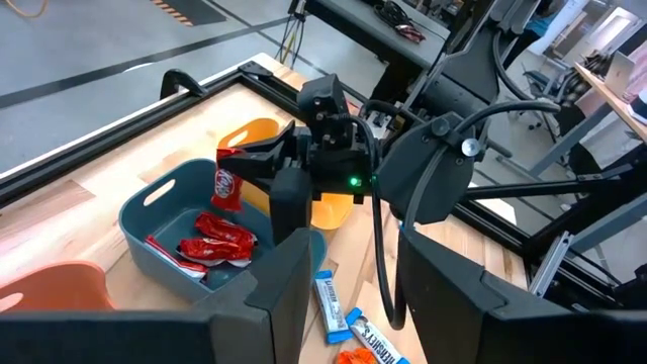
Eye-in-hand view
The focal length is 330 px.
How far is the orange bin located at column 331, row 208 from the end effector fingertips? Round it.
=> 0.43 meters
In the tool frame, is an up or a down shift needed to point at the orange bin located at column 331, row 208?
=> down
